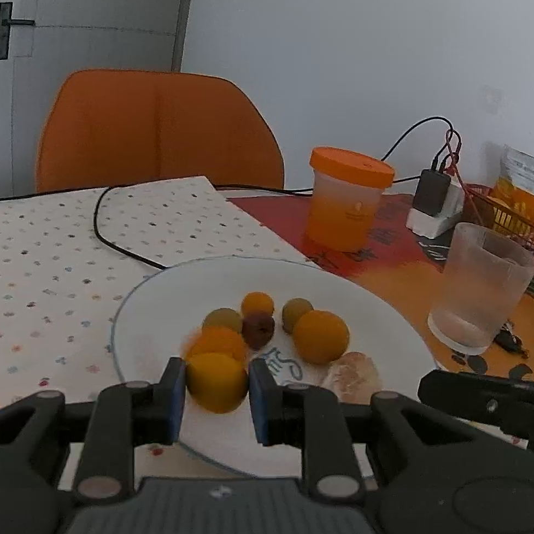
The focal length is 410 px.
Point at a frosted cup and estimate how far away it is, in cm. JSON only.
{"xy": [489, 270], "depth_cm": 27.5}
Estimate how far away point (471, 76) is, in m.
0.642
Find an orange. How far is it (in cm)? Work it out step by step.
Pixel: (322, 336)
Edge pixels: (292, 337), (349, 337)
Apparent size = 349 - 292 = 57 px
Actual size ~ 3.9 cm
Distance from the camera = focal length * actual size / apparent size = 410 * 3.9 / 57 = 28.1 cm
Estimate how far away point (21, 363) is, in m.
0.235
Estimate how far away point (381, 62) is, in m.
0.829
